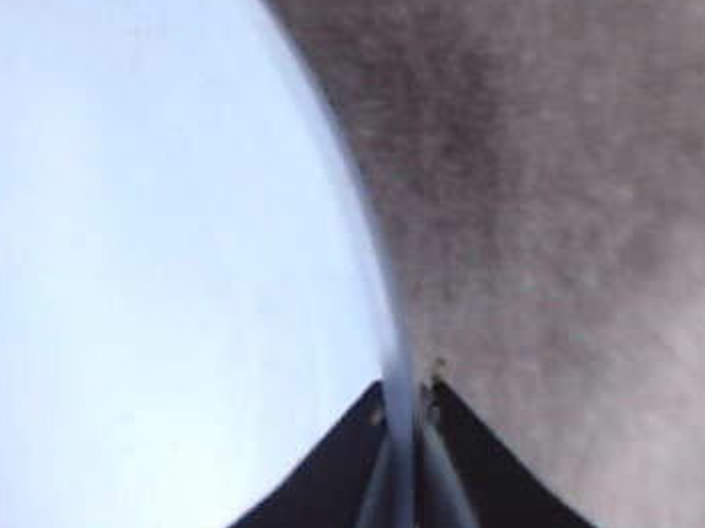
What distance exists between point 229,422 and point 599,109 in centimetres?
9.2

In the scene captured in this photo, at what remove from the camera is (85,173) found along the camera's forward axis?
175 mm

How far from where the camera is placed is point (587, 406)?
0.18 meters

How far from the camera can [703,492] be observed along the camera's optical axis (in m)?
0.17

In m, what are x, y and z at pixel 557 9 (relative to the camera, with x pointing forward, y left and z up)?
(0.171, -0.040, 0.049)

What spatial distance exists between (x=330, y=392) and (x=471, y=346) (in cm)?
4.6

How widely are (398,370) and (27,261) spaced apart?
10.0 centimetres

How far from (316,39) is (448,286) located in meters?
0.06

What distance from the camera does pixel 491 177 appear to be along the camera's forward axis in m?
0.18

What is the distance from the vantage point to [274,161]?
15.1 cm

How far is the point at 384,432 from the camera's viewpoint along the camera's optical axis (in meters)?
0.11

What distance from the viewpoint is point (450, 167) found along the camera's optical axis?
18.8cm

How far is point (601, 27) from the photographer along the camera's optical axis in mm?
168

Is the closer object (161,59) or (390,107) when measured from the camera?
(161,59)

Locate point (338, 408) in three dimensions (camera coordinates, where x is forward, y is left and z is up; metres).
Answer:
(0.155, 0.002, -0.025)

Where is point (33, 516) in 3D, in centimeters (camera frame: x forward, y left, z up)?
(20.4, 6.9, -5.5)

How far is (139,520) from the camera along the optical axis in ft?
0.62

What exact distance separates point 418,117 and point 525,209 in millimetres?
30

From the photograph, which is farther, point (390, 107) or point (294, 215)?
point (390, 107)

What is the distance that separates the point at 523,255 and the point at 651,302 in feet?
0.09

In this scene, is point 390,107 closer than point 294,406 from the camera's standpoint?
No

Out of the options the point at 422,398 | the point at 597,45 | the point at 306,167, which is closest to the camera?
the point at 422,398

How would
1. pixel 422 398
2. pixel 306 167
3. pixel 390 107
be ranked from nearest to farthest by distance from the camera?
pixel 422 398, pixel 306 167, pixel 390 107
